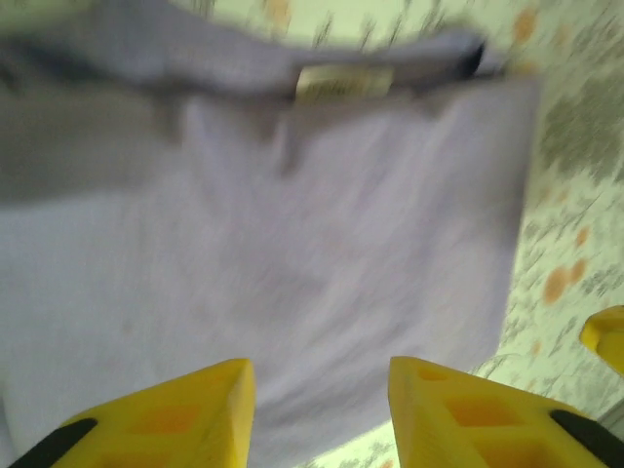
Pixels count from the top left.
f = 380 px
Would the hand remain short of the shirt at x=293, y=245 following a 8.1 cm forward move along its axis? Yes
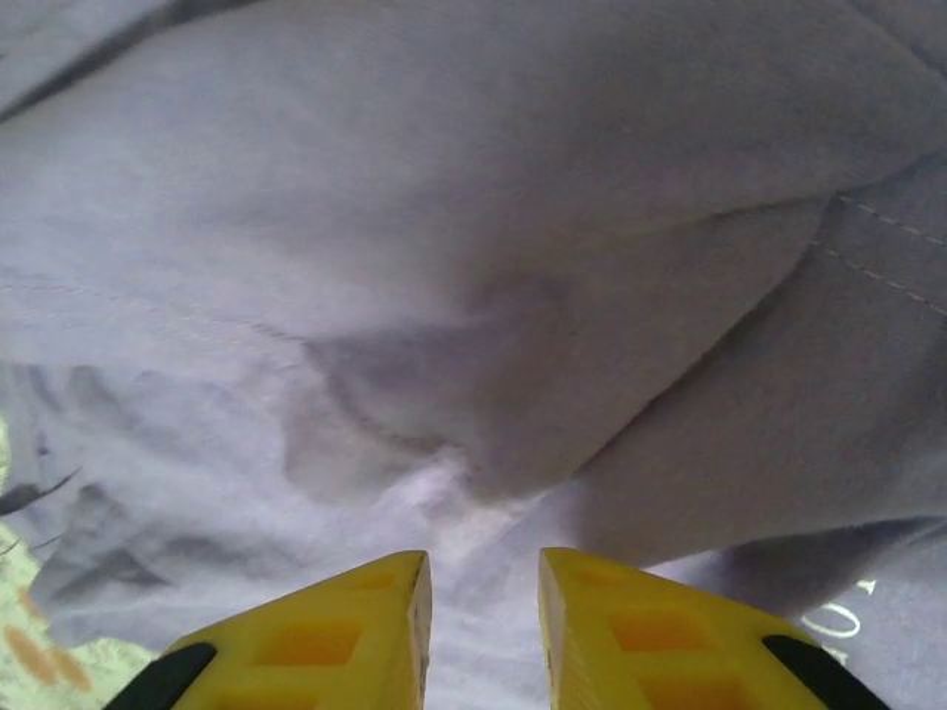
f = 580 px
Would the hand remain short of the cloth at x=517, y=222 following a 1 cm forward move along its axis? Yes
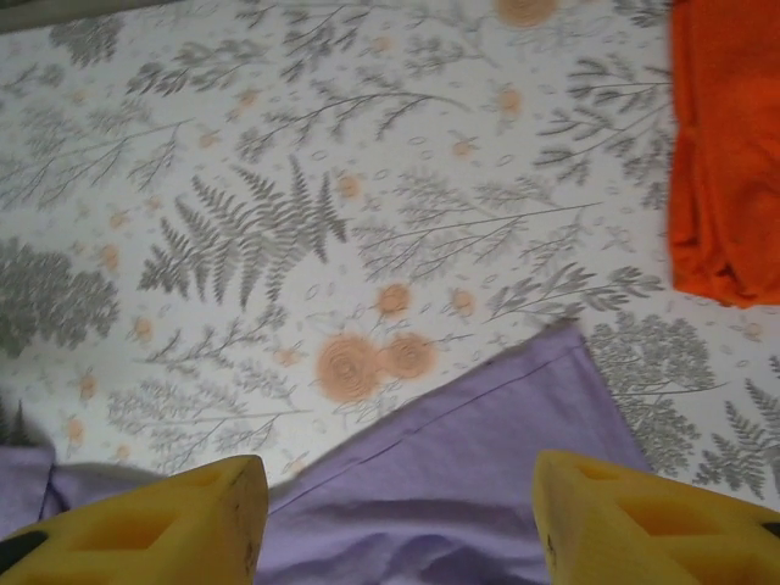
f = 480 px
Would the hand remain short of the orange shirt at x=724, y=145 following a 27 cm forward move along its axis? No
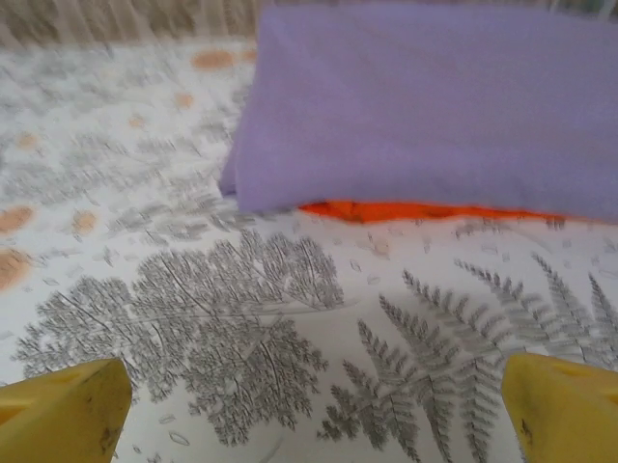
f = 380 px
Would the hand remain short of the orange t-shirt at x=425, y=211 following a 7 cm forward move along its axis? Yes
